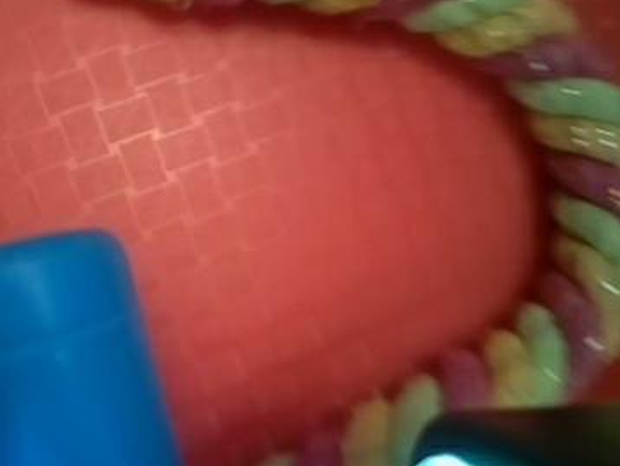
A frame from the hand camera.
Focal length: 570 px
is the spot at x=555, y=151 more distant from the lens than the spot at x=238, y=430
True or false?
=> True
Work out how far the spot at x=475, y=189 is from the camera's viewpoint. Answer in a sentence.
=> It's roughly 12.6 cm from the lens.
Can you measure the spot at x=232, y=375 to the spot at x=238, y=430? Tell me briefly.
=> 1.0 cm or so.
What's the range from the camera to the spot at x=290, y=305? Answer in a sentence.
=> It's about 11.0 cm away.
depth from camera for the spot at x=0, y=213
Tell me briefly.
=> Somewhere near 9.2 cm.
Give the depth of the spot at x=272, y=293 relative to the camera. Tell me briefly.
=> Around 10.9 cm.
Guess how far the spot at x=232, y=375 is from the lens. Tell me briefly.
=> Approximately 10.5 cm.
Calculate the distance from the spot at x=272, y=293 to the spot at x=475, y=189. Tell me briefly.
=> Around 4.8 cm, point to point.
